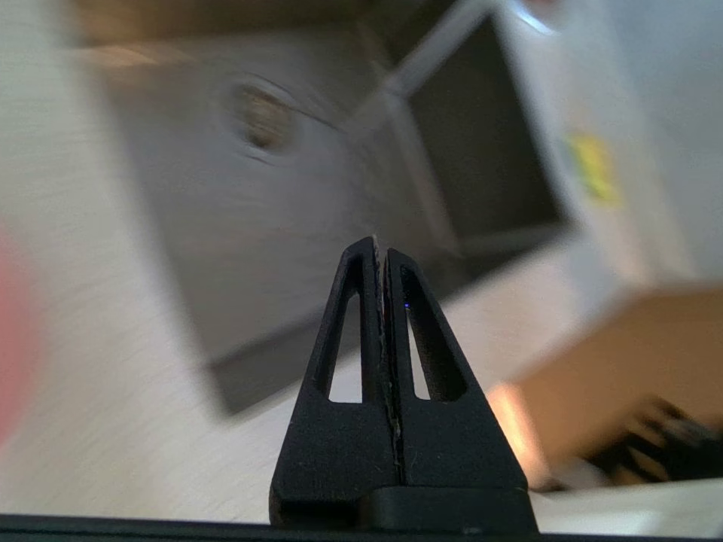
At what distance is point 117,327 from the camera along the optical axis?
32.0 cm

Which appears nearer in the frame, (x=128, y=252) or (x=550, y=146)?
(x=128, y=252)

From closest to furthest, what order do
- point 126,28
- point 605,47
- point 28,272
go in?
point 28,272, point 126,28, point 605,47

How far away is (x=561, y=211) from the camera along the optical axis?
0.657m

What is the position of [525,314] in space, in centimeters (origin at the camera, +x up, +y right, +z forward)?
(-4.8, 17.9, 55.0)

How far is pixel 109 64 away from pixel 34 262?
35.5 cm

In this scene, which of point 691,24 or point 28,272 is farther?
point 691,24

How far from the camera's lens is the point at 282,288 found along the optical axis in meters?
0.624

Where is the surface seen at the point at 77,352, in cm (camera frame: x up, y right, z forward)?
(-5.3, -18.4, 30.3)

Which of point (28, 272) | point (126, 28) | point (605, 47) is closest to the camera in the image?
point (28, 272)

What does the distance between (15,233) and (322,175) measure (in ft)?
1.462

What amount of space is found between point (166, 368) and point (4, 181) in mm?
161

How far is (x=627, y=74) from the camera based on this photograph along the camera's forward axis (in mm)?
663

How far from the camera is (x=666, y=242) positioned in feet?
2.264

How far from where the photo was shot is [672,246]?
0.692 metres

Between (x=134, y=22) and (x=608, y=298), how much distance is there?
645 millimetres

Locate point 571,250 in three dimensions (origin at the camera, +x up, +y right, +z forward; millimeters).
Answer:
(26, 258, 623)

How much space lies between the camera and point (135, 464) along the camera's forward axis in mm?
307

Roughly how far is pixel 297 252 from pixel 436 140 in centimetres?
29.3

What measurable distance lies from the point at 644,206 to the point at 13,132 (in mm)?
719

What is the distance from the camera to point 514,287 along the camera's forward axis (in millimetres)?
549

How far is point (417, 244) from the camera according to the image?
0.766m

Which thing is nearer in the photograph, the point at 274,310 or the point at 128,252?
the point at 128,252
